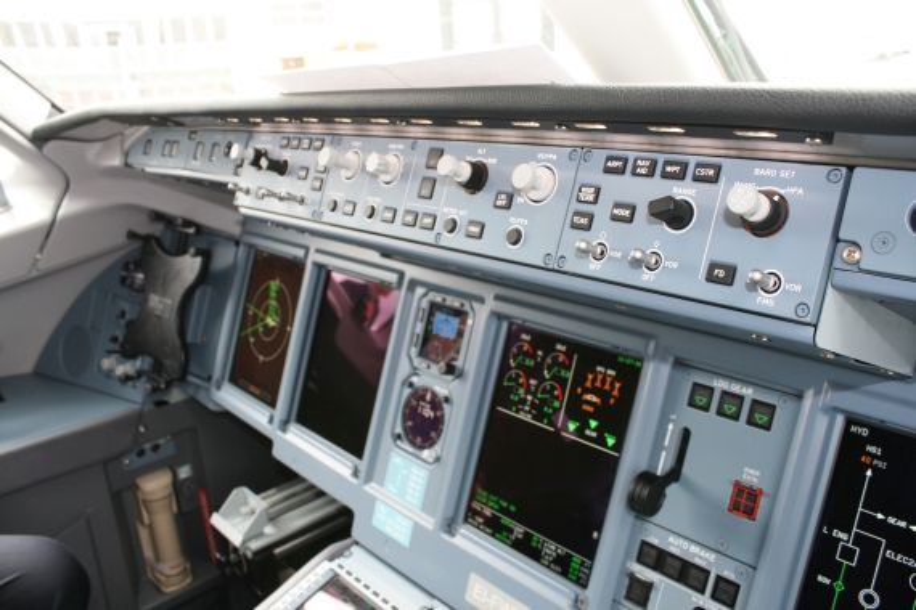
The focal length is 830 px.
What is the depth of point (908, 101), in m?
0.459
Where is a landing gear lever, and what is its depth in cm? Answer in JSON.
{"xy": [656, 483], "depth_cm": 65.7}
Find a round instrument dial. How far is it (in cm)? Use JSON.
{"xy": [423, 418], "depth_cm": 86.2}
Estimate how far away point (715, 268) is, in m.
0.545
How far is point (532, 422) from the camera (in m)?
0.794
